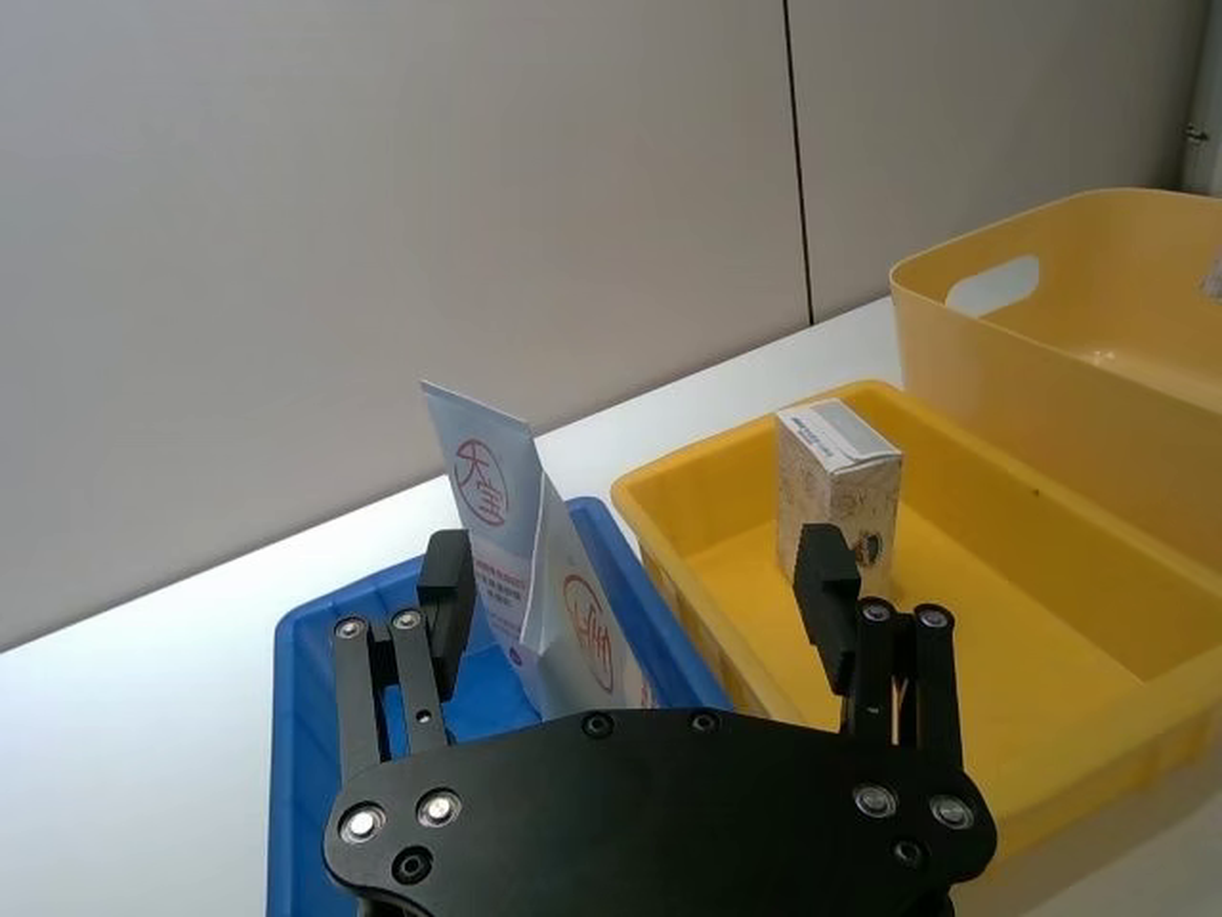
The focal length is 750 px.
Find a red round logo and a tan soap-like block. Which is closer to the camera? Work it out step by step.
Red round logo: pixel (478, 472), depth ≈ 28.4 cm
Tan soap-like block: pixel (837, 472), depth ≈ 32.2 cm
Compare the depths: 28.4 < 32.2
Closer: red round logo
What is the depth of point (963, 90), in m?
0.621
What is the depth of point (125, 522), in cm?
51.6
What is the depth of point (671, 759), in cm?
11.4
